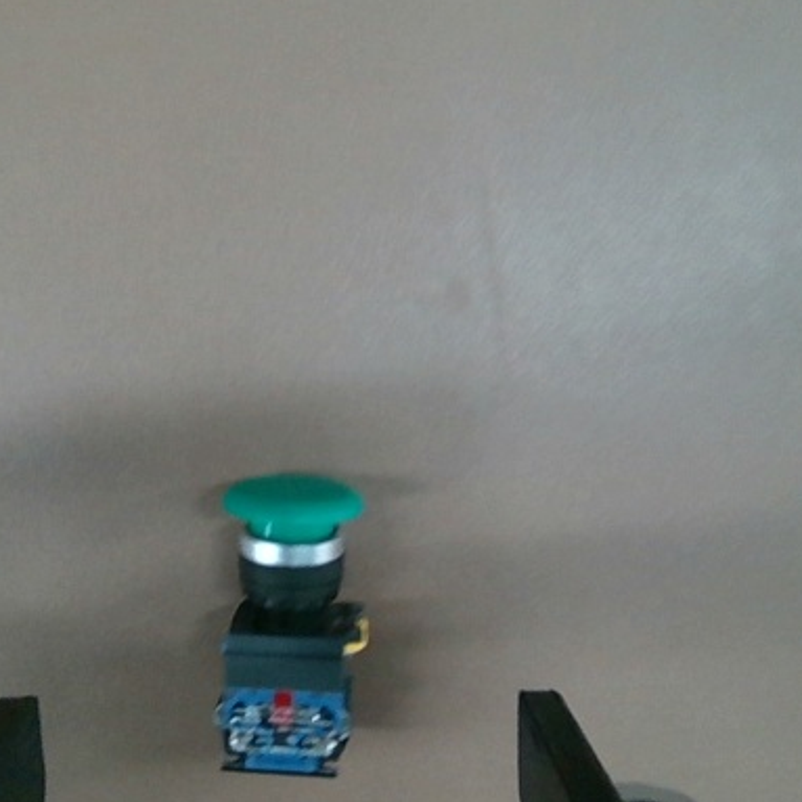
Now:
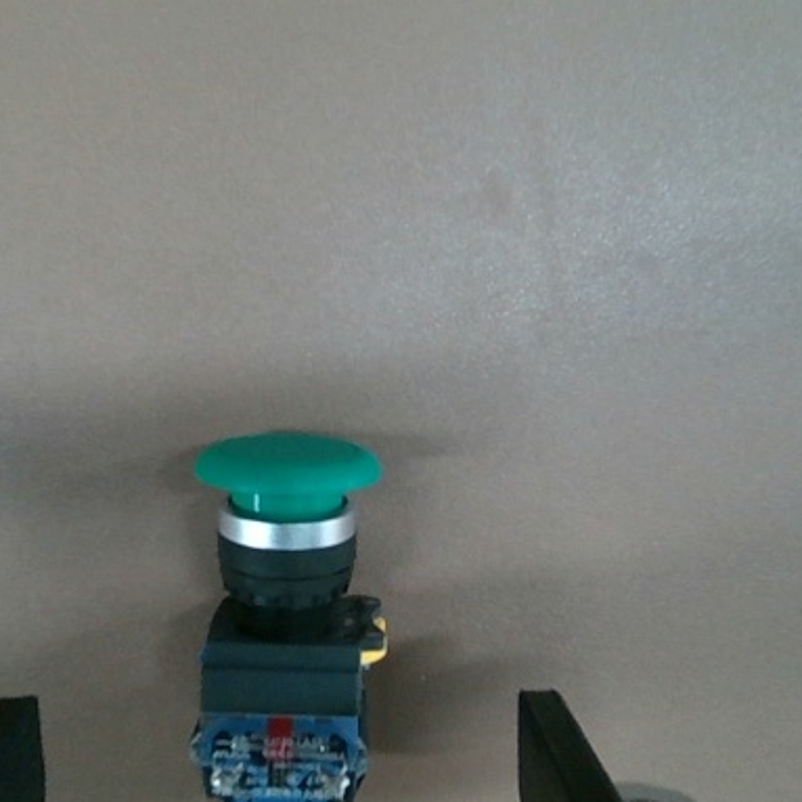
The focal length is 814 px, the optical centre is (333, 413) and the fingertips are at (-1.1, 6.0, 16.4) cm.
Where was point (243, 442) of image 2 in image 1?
[256, 483]
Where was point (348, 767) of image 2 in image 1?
[335, 731]
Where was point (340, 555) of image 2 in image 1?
[331, 570]
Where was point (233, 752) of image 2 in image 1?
[247, 718]
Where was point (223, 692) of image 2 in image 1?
[240, 672]
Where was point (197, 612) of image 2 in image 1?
[221, 610]
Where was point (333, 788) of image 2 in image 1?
[323, 748]
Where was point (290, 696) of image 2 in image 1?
[291, 676]
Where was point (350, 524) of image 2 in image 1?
[339, 546]
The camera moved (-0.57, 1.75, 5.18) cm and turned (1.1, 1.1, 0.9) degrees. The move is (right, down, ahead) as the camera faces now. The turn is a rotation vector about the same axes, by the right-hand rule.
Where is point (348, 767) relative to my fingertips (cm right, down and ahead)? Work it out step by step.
Same point in image 1: (335, 731)
Lens distortion: small
With the camera's turn undone = (335, 731) rotated by (-1.1, -1.1, -0.9) degrees = (324, 749)
Parallax in x = 324 - 348 = -24 px
Pixels from centre = 324 - 333 = -9 px
Depth = (focal length · move right - pixels from centre · move ahead) / parallax = (814 · (-0.57) - (-9) · 5.18) / (-24) = (-463.98 - (-46.62)) / (-24) = -417.36 / (-24) = 17.4 cm
Right of the camera = (x - centre x) · depth / focal length = (348 - 333) · 17.4 / 814 = 0.3 cm
Down from the camera = (y - centre y) · depth / focal length = (767 - 413) · 17.4 / 814 = 7.6 cm
Offset = (right, down, depth) - fingertips = (0.3, 7.6, 17.4) - (-1.1, 6.0, 16.4) = (1.4, 1.6, 1.0) cm
Between the fingers? maybe
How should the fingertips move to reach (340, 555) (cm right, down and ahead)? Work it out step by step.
Same point in image 1: (331, 570)
Lens distortion: small
With the camera's turn undone = (331, 570) rotated by (-1.1, -1.1, -0.9) degrees = (318, 586)
Parallax in y = 586 - 555 = 31 px
Pixels from centre = 586 - 413 = 173 px
Depth = (focal length · move down - pixels from centre · move ahead) / parallax = (814 · 1.75 - 173 · 5.18) / 31 = (1424.5 - 896.14) / 31 = 528.36 / 31 = 17.0 cm
Right of the camera = (x - centre x) · depth / focal length = (340 - 333) · 17.0 / 814 = 0.1 cm
Down from the camera = (y - centre y) · depth / focal length = (555 - 413) · 17.0 / 814 = 3.0 cm
Offset = (right, down, depth) - fingertips = (0.1, 3.0, 17.0) - (-1.1, 6.0, 16.4) = (1.2, -3.0, 0.6) cm
Between the fingers? no
